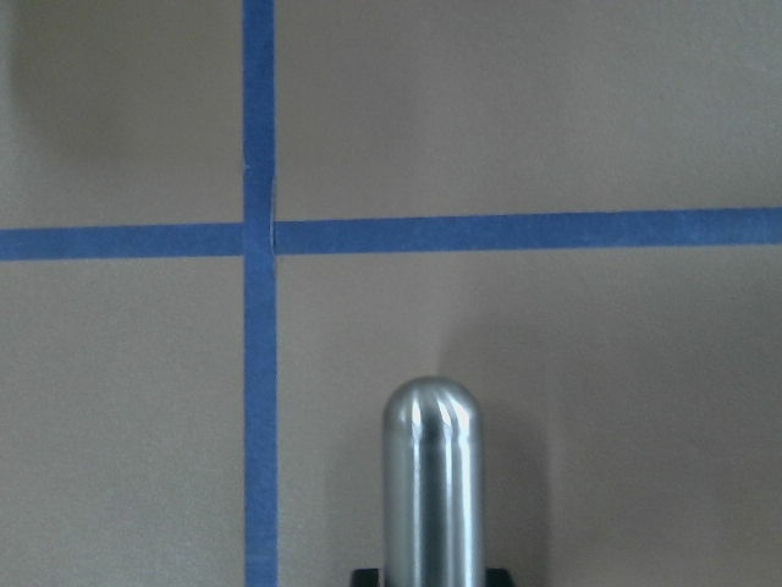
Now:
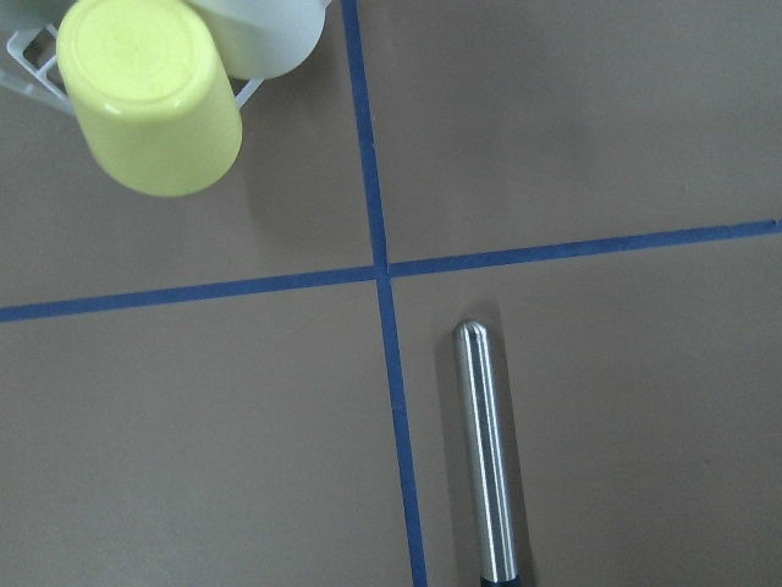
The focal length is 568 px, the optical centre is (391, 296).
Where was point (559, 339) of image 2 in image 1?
[669, 448]
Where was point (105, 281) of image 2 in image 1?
out of view
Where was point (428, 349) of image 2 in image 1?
[345, 429]
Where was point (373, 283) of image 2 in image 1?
[239, 263]
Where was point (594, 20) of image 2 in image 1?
out of view
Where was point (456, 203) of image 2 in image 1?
[443, 97]
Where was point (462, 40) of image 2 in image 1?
out of view
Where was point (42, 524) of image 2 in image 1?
out of view
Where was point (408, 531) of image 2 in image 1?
out of view
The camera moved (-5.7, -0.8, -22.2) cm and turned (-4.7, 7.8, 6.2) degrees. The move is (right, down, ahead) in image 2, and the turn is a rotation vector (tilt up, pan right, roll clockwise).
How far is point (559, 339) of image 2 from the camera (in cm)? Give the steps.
Match in image 1: (669, 448)
Lens distortion: small
With the camera's turn undone = (669, 448) rotated by (4.7, -7.8, -6.2) degrees = (586, 368)
Parallax in y = 368 - 339 = 29 px
Pixels from centre = 368 - 296 = 72 px
Depth = (focal length · move down - pixels from centre · move ahead) / parallax = (568 · (-0.8) - 72 · (-22.2)) / 29 = (-454.4 - (-1598.4)) / 29 = 1144 / 29 = 39.4 cm
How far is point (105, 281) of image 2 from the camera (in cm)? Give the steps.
Match in image 1: out of view, so can't triangulate
Estimated depth ≈ 37.9 cm
